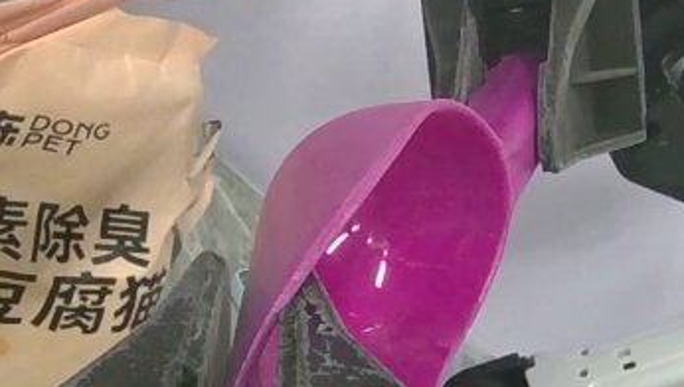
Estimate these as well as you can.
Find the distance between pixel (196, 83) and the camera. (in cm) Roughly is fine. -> 34 cm
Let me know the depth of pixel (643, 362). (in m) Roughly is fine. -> 0.57 m
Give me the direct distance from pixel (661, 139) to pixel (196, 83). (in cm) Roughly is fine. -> 22 cm
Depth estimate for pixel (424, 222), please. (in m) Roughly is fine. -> 0.18 m
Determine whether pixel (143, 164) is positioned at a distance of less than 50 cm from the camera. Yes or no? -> Yes
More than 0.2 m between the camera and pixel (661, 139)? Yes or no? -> Yes
